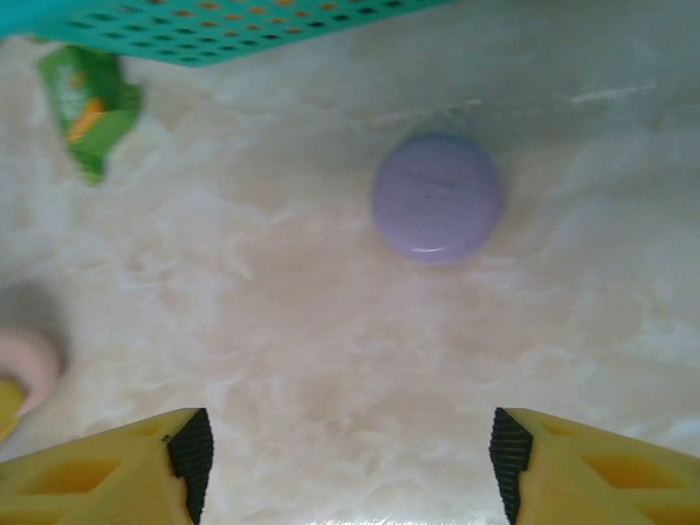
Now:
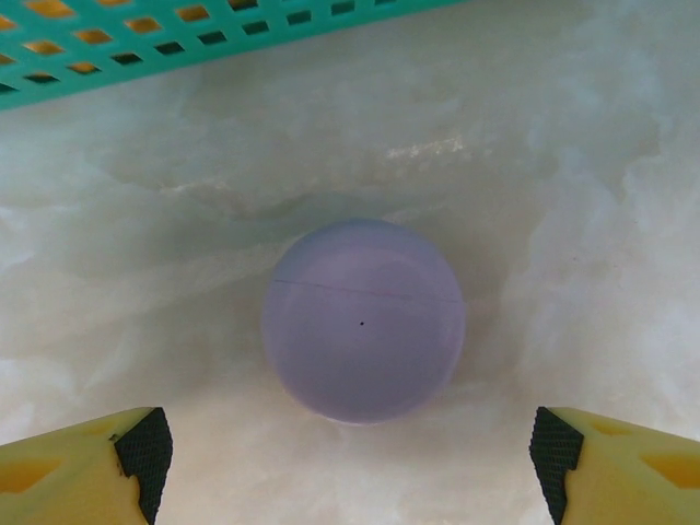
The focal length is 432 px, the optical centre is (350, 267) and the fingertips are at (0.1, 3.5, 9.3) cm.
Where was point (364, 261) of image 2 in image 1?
[440, 161]
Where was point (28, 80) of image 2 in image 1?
[265, 37]
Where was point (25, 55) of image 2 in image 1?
[265, 24]
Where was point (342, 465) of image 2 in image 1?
[408, 296]
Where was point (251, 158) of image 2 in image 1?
[384, 90]
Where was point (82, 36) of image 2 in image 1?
[296, 12]
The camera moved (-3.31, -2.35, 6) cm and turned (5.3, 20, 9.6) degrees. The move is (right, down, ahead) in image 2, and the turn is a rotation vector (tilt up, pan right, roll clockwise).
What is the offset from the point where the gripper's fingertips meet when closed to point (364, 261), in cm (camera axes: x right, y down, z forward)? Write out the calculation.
Match in image 1: (440, 161)
Lens distortion: small
With the camera's turn undone = (440, 161) rotated by (-5.3, -20, -9.6) degrees = (273, 203)
Shift in x = 273 − 364 = -91 px
Pixels from centre = 273 − 350 = -77 px
Depth = (focal length × move right − pixels from centre × move ahead) ÷ shift = (432 × (-3.31) − (-77) × 6) ÷ (-91) = (-1429.92 − (-462)) ÷ (-91) = -967.92 ÷ (-91) = 10.6 cm
Right of the camera = (x − centre x) × depth ÷ focal length = (364 − 350) × 10.6 ÷ 432 = 0.3 cm
Down from the camera = (y − centre y) × depth ÷ focal length = (261 − 267) × 10.6 ÷ 432 = -0.1 cm
From the fingertips = (right, down, depth) − fingertips = (0.3, -0.1, 10.6) − (0.1, 3.5, 9.3) = (0.2, -3.6, 1.3) cm
Would closing now pinch that exact spot? no
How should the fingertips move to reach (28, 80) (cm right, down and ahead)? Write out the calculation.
Match in image 1: (265, 37)
Lens distortion: small
With the camera's turn undone = (265, 37) rotated by (-5.3, -20, -9.6) degrees = (57, 87)
Shift in x = 57 − 28 = 29 px
Pixels from centre = 57 − 350 = -293 px
Depth = (focal length × move right − pixels from centre × move ahead) ÷ shift = (432 × (-3.31) − (-293) × 6) ÷ 29 = (-1429.92 − (-1758)) ÷ 29 = 328.08 ÷ 29 = 11.3 cm
Right of the camera = (x − centre x) × depth ÷ focal length = (28 − 350) × 11.3 ÷ 432 = -8.4 cm
Down from the camera = (y − centre y) × depth ÷ focal length = (80 − 267) × 11.3 ÷ 432 = -4.9 cm
From the fingertips = (right, down, depth) − fingertips = (-8.4, -4.9, 11.3) − (0.1, 3.5, 9.3) = (-8.5, -8.4, 2.0) cm
Would closing now pinch that exact spot? no
